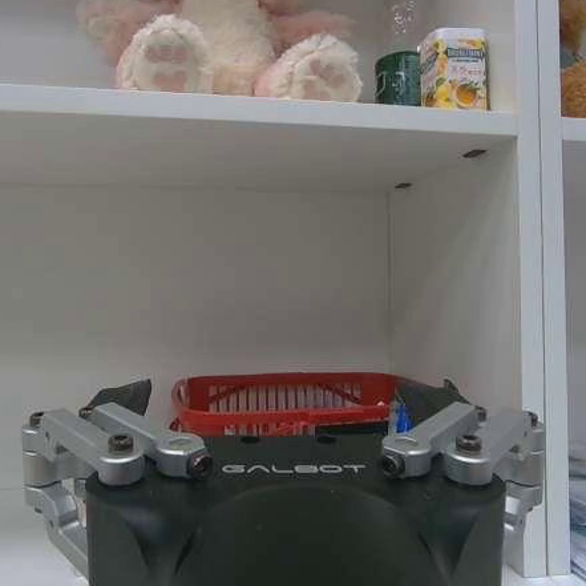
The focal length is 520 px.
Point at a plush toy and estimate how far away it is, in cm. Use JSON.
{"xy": [217, 24], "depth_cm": 45.7}
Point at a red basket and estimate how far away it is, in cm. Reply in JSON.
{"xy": [352, 396], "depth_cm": 59.2}
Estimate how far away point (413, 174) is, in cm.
51.6
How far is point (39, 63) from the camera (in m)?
0.56
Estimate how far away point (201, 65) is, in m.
0.37
